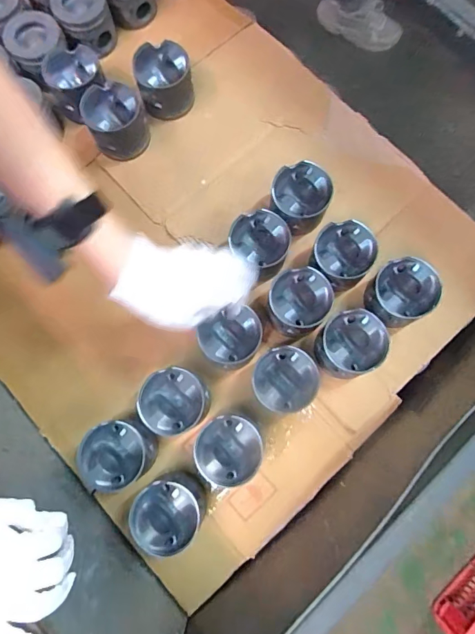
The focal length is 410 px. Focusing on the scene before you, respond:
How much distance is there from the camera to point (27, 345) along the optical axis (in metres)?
0.640

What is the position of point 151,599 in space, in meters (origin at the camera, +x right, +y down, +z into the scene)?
(-0.111, 0.366, 0.530)

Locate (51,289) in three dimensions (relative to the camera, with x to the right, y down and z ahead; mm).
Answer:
(-300, -44, 659)

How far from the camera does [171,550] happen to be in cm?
51.8

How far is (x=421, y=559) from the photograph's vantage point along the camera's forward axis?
3.095 ft

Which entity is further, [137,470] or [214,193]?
[214,193]

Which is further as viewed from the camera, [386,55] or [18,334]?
[386,55]

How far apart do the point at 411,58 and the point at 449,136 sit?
24.9 centimetres

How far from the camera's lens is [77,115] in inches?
24.27

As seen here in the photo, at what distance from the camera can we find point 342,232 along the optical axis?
1.957 feet

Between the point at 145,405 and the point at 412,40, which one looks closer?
the point at 145,405

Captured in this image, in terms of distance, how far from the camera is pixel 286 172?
608mm

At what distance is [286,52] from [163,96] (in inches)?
9.81

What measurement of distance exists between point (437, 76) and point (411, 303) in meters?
0.952

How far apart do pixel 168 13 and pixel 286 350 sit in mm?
657

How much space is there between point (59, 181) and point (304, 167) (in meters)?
0.374

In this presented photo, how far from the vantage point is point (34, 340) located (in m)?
0.642

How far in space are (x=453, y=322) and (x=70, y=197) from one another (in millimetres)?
546

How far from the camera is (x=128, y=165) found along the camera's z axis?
670 mm

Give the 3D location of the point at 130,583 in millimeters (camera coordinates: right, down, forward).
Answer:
(-137, 339, 520)

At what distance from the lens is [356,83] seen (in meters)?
1.317

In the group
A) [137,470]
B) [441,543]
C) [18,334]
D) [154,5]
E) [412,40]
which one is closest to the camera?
[137,470]

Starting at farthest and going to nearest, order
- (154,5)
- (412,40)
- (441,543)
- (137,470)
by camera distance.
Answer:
(412,40) → (441,543) → (154,5) → (137,470)
